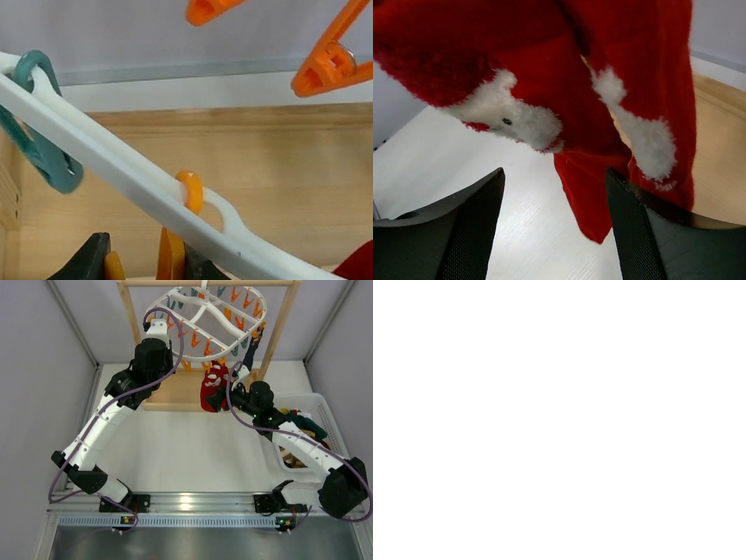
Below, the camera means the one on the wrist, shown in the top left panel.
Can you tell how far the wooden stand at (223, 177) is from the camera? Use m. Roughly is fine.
0.60 m
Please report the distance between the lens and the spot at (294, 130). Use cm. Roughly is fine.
65 cm
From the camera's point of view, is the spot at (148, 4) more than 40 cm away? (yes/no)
yes
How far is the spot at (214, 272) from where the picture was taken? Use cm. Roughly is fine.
11 cm
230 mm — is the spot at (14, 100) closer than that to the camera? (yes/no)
yes
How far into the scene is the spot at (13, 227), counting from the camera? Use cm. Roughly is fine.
52 cm
